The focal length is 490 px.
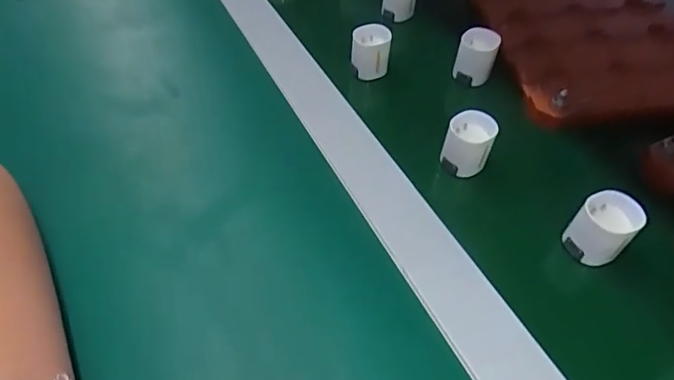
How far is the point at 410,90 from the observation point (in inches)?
17.71

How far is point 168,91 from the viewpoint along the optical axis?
1.274 ft

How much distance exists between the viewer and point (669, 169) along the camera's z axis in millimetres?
347

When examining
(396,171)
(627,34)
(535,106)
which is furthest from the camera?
(627,34)

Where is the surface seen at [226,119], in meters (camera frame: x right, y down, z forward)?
(-0.086, -0.055, 0.372)

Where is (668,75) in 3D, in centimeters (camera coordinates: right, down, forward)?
(24.7, -8.8, 39.6)

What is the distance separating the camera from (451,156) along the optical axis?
348 mm

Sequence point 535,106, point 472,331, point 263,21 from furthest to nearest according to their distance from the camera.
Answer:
point 263,21
point 535,106
point 472,331

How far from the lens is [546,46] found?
41.8 centimetres

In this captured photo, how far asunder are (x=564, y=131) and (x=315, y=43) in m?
0.373

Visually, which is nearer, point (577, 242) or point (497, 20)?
point (577, 242)

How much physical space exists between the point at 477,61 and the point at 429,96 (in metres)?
0.059

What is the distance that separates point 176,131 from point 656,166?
33.1 centimetres

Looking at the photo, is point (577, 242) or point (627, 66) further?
point (627, 66)

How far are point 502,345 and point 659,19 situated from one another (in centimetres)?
33.4

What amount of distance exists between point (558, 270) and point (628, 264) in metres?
0.039

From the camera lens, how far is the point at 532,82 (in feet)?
1.301

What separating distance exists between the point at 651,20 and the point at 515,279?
262mm

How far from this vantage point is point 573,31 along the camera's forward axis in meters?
0.432

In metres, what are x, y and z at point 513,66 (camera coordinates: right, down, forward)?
(0.140, -0.101, 0.412)

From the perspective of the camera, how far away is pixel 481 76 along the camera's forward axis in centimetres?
40.7

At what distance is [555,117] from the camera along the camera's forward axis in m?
0.377

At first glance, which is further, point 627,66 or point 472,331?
point 627,66
